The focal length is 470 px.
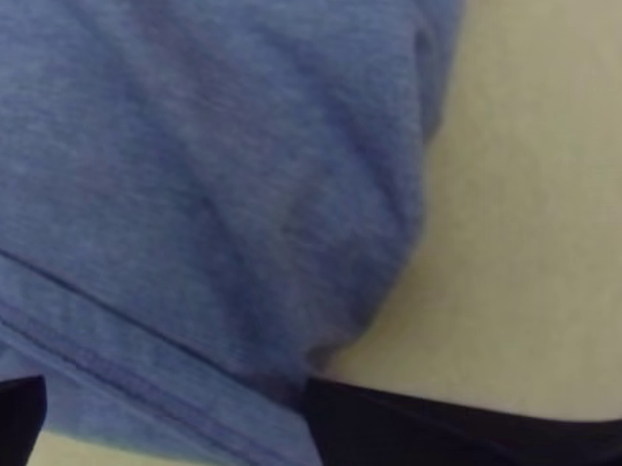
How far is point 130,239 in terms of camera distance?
0.121 m

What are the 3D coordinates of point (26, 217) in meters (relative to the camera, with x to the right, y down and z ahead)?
(-0.081, -0.006, 0.116)

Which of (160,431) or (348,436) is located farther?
(160,431)

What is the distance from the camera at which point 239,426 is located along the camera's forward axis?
12.5cm

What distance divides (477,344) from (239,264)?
8.8 centimetres

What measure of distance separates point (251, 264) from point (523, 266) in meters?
0.096

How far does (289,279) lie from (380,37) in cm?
6.7

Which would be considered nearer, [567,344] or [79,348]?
[79,348]

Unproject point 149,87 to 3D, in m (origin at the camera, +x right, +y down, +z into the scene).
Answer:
(-0.040, -0.039, 0.114)

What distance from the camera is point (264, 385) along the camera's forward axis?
0.128 meters

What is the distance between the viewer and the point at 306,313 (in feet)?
0.409

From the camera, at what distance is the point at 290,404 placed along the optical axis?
13.0cm

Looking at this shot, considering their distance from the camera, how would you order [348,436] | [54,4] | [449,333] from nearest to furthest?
1. [348,436]
2. [54,4]
3. [449,333]

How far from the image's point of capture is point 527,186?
0.488 feet

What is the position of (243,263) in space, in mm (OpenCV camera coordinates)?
(-18, 8, 123)

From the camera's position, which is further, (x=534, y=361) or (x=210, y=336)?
(x=534, y=361)

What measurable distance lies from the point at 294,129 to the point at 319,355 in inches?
2.48

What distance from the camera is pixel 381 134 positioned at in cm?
11.9

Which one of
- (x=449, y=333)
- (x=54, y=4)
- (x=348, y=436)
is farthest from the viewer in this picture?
(x=449, y=333)

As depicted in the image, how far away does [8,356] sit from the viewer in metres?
0.116

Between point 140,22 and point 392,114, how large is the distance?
7.0 centimetres

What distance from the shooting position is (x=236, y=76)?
0.388 ft

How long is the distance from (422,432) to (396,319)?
0.079 metres
